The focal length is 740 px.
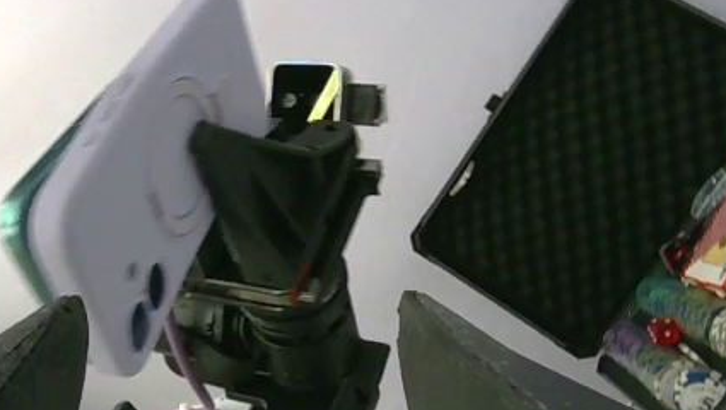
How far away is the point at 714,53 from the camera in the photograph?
742 mm

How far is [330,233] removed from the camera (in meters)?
0.35

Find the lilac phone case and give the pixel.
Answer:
[137, 210]

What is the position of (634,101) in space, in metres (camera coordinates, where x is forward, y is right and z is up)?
(0.752, 0.253, 0.098)

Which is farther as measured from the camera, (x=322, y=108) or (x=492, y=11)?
(x=492, y=11)

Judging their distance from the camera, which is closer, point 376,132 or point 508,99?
point 508,99

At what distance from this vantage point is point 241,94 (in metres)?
0.30

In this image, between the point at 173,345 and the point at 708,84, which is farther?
the point at 708,84

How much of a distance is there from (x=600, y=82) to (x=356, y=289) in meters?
0.32

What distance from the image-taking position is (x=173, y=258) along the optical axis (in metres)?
0.25

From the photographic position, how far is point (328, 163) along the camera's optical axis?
348mm

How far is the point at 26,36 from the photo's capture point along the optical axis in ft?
2.62

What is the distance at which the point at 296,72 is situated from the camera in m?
0.40

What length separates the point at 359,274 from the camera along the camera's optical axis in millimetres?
827

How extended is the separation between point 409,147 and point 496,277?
0.16 metres

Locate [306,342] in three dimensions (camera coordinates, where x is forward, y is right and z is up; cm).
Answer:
(38.4, -3.0, -7.2)

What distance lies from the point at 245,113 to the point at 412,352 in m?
0.19

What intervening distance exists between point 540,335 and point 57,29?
0.63 m
